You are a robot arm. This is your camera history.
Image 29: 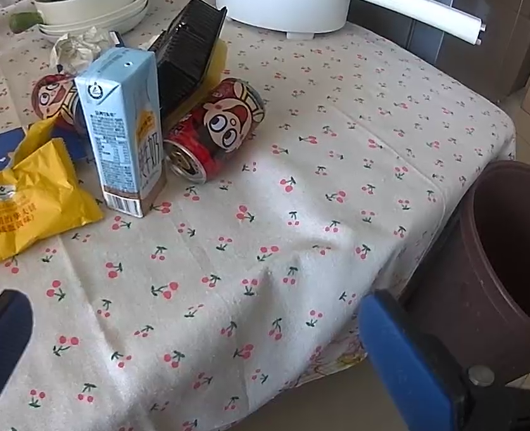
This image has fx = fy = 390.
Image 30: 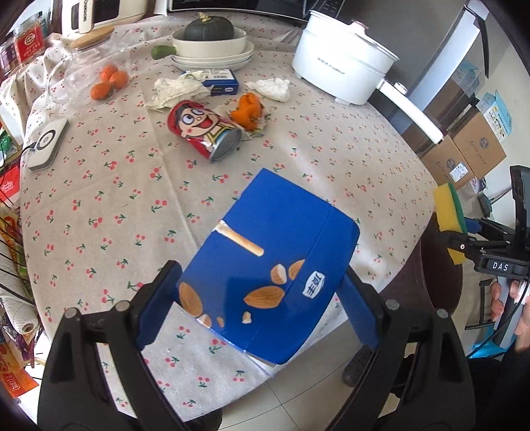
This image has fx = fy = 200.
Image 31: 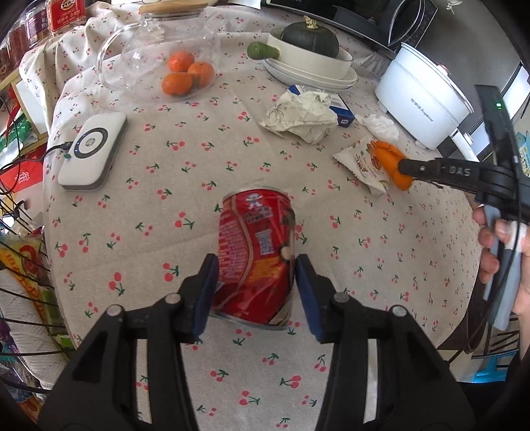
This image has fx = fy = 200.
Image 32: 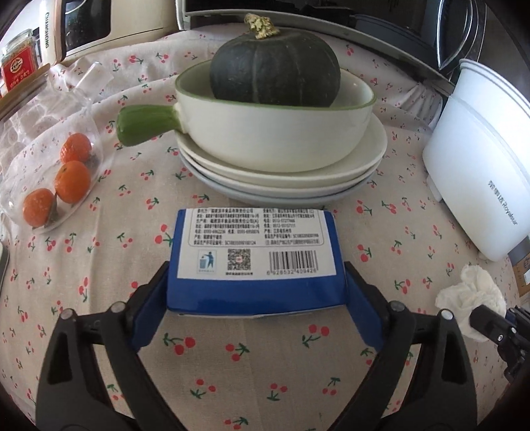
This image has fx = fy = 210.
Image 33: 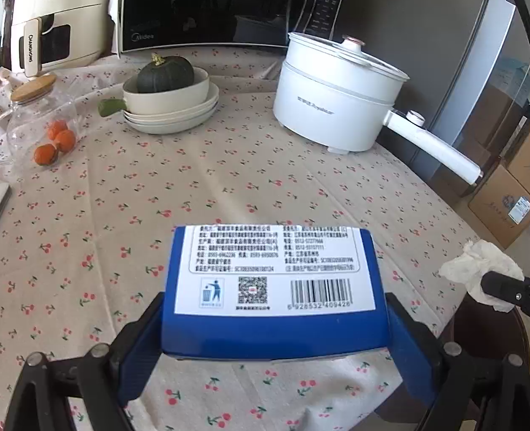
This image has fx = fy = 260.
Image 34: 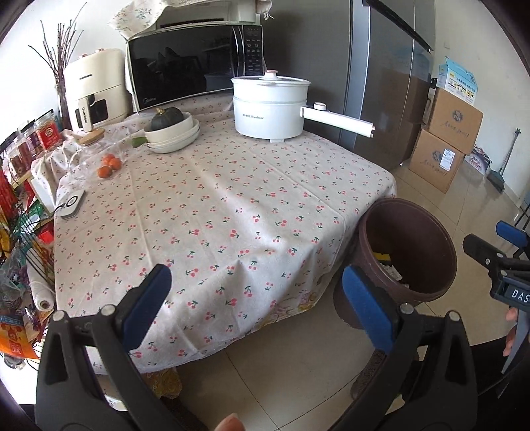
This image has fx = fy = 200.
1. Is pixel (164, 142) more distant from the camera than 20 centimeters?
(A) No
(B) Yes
B
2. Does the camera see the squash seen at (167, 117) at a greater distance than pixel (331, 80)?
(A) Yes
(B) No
B
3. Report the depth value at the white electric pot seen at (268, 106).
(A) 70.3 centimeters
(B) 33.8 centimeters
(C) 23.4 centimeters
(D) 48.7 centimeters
D
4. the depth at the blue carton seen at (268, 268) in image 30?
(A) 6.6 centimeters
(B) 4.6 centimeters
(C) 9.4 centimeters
C
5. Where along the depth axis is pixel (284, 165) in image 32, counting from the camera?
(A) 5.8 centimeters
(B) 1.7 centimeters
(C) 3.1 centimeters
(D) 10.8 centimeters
D
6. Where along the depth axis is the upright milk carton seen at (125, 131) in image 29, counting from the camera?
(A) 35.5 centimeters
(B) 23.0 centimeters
B
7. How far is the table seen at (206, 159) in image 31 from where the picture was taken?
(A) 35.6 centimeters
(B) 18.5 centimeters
B
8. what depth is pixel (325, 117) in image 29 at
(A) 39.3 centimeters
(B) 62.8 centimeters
A
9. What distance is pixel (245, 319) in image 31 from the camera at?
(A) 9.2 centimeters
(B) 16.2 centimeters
A
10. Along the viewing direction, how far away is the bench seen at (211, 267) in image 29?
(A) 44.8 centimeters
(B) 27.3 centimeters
B
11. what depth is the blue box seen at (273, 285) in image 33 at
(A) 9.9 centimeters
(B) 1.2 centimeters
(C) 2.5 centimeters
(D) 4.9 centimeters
A
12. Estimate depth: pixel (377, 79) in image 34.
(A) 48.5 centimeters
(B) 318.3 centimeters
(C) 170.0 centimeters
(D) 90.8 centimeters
A
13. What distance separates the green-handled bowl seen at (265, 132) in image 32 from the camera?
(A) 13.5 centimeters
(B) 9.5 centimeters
B
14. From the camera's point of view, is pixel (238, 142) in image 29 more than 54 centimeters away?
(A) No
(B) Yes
A
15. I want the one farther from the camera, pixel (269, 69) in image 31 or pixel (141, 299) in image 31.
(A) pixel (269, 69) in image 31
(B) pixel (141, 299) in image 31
A
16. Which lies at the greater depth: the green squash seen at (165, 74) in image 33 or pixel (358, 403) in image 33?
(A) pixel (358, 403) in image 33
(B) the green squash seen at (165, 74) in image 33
B
